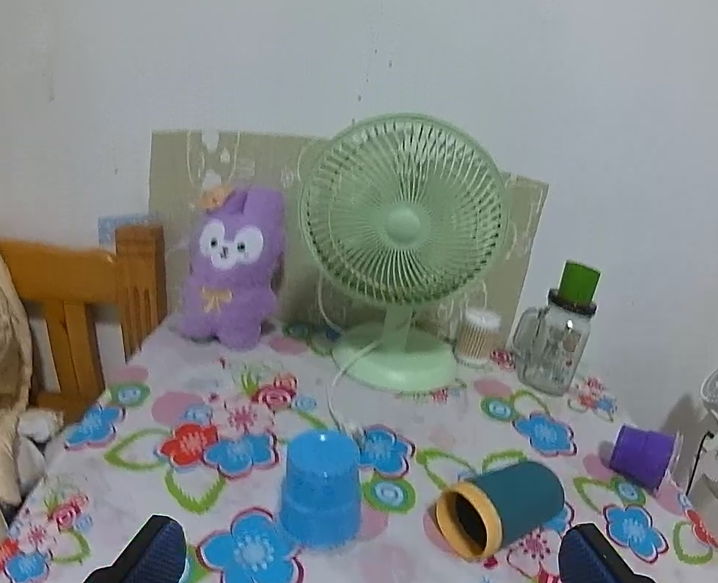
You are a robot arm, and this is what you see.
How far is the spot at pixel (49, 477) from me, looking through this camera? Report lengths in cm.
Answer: 32.4 centimeters.
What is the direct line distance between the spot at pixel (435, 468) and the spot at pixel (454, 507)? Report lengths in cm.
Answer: 7.5 centimeters.
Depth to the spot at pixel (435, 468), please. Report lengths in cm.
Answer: 42.2 centimeters.
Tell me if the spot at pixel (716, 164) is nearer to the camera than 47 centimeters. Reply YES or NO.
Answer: NO.
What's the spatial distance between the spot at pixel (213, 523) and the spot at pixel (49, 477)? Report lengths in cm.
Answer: 17.5 centimeters.
